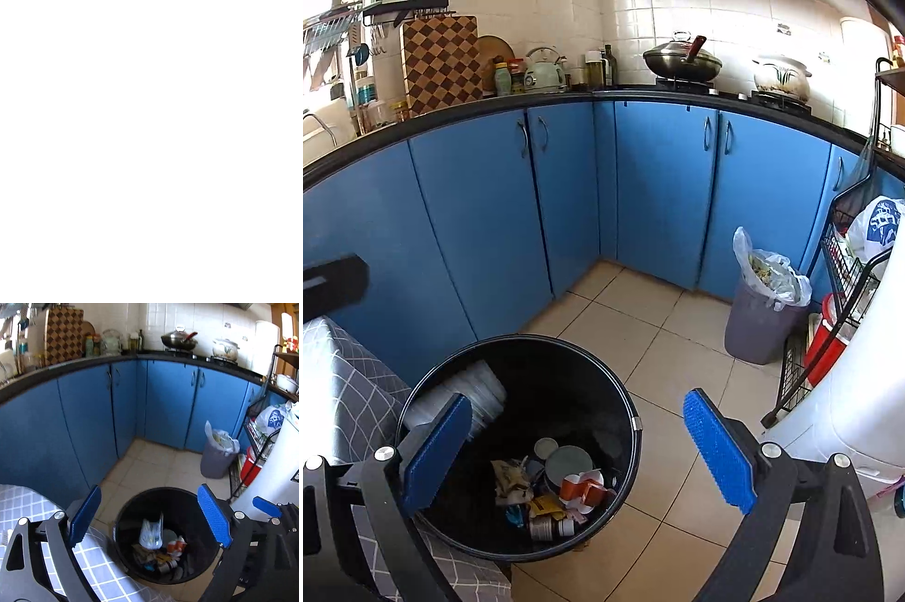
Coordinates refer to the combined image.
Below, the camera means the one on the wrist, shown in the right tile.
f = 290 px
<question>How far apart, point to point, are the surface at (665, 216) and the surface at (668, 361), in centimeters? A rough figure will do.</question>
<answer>53 cm or so.</answer>
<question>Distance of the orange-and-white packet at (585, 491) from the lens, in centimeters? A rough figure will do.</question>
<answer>Looks like 32 cm.</answer>
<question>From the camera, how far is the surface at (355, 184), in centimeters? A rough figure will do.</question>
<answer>Approximately 35 cm.</answer>
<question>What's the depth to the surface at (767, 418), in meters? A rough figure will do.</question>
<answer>It's roughly 0.70 m from the lens.</answer>
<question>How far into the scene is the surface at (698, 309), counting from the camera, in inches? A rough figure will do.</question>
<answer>That's 44 in.</answer>
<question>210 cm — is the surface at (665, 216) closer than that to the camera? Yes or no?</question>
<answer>Yes</answer>
